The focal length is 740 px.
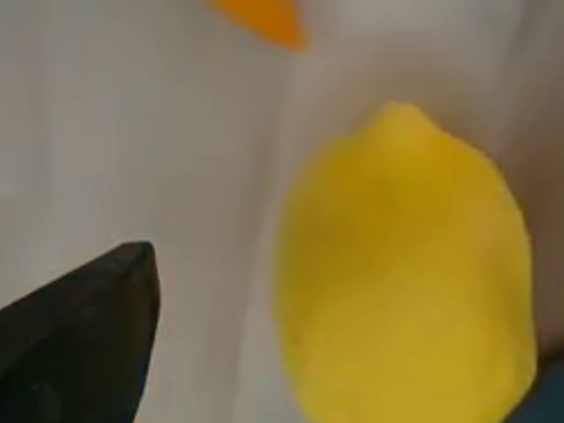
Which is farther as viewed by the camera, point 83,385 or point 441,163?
point 441,163

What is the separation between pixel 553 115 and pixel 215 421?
111 mm

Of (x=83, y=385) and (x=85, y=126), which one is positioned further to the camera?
(x=85, y=126)

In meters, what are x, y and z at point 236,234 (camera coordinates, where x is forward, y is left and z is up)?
(0.157, 0.009, -0.004)

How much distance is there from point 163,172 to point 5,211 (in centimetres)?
3.3

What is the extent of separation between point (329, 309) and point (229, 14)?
0.165 ft

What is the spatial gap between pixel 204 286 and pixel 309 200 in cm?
5.2

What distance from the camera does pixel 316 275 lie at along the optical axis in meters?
0.120

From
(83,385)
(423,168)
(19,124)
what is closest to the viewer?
(83,385)

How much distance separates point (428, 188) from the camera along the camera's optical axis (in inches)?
4.62

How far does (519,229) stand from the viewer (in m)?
0.125

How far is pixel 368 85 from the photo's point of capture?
13.7cm

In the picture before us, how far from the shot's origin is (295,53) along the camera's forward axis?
133 mm

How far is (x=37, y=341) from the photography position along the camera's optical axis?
0.253 feet

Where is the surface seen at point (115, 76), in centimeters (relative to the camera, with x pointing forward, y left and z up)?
(13.5, 3.0, 2.5)

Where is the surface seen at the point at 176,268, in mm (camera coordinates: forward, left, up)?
(163, 22, -12)

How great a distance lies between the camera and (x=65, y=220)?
6.08 inches

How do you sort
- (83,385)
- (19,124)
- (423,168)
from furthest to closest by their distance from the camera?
(19,124) > (423,168) > (83,385)

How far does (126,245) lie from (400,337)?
0.044m

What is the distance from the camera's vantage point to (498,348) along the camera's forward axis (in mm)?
121

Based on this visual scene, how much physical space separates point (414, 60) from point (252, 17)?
0.106 feet

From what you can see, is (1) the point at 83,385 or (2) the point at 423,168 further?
(2) the point at 423,168

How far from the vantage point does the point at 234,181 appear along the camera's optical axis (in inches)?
5.88
